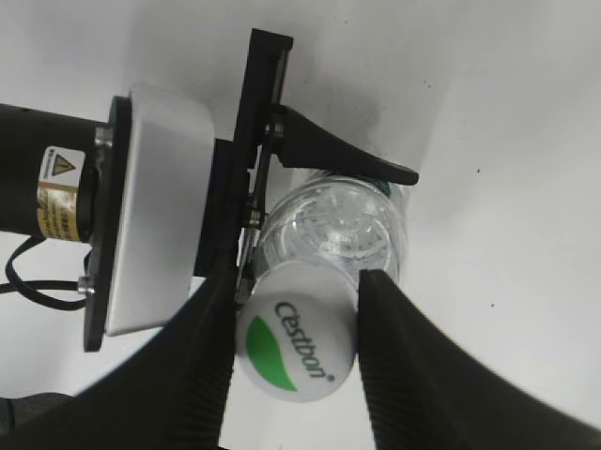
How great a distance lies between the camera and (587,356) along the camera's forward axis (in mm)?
276

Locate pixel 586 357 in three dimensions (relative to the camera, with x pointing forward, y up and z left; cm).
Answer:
(27.6, -9.0, -16.9)

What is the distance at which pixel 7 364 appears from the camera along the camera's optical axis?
1.218ft

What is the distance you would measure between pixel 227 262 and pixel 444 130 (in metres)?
0.14

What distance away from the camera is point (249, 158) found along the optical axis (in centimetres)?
20.0

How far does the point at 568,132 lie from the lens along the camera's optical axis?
248 mm

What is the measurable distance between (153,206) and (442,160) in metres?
0.19

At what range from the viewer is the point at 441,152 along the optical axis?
0.863 ft

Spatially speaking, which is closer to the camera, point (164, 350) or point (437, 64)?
point (164, 350)

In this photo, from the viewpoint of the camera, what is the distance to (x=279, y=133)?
0.20 m

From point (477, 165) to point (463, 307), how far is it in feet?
0.29

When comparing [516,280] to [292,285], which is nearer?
[292,285]

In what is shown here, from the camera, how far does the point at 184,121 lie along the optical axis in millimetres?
125

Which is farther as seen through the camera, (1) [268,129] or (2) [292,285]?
(1) [268,129]

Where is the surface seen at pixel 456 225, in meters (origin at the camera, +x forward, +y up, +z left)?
(0.272, -0.011, -0.090)

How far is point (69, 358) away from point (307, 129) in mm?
284

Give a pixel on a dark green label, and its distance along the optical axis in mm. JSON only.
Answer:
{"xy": [383, 187], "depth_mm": 201}

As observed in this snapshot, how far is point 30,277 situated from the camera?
0.34 metres
